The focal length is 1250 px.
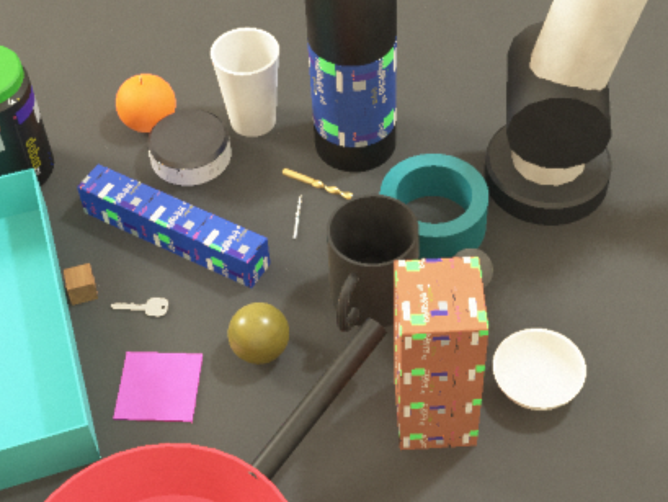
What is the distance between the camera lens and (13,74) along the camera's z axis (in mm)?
1218

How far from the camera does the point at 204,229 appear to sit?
122.7cm

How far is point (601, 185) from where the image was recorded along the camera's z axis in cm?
125.5

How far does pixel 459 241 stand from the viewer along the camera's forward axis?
121.8 centimetres

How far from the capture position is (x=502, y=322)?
1198 millimetres

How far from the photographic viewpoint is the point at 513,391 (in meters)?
1.14

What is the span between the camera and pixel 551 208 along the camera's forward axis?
4.074 ft

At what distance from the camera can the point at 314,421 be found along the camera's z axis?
42.74 inches

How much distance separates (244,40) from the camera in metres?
1.32
